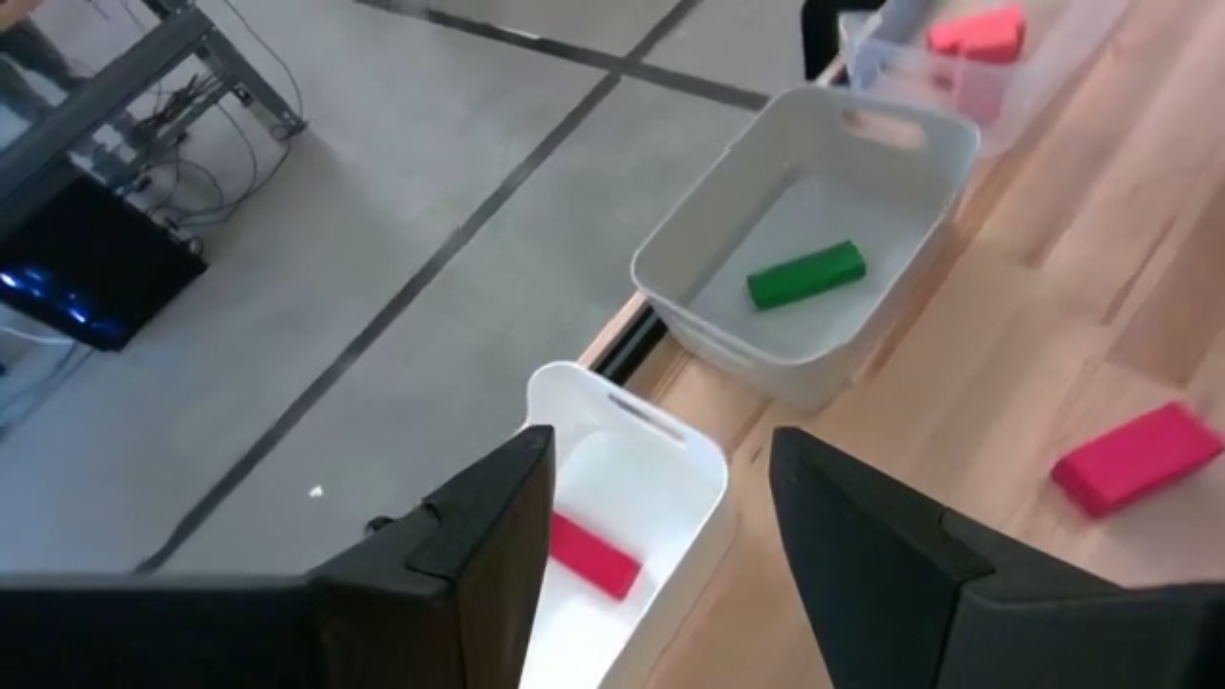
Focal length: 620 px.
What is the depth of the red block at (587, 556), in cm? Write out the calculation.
Real span ≈ 2.7 cm
Opposite edges: (576, 575), (600, 536)
Apparent span = sqrt((600 - 576)^2 + (575 - 536)^2) = 46 px
Depth = focal length * real span / apparent span = 620 * 2.7 / 46 = 36.4 cm
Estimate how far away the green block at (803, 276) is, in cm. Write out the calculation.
Real span ≈ 7.6 cm
Opposite edges: (751, 294), (862, 257)
Apparent span = sqrt((862 - 751)^2 + (294 - 257)^2) = 117 px
Depth = focal length * real span / apparent span = 620 * 7.6 / 117 = 40.3 cm
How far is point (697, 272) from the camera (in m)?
0.450
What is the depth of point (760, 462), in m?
0.379
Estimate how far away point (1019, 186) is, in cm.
42.0
